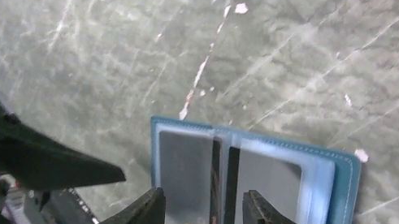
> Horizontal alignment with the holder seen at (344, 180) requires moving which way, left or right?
right
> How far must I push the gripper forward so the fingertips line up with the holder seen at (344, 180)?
1.6 centimeters
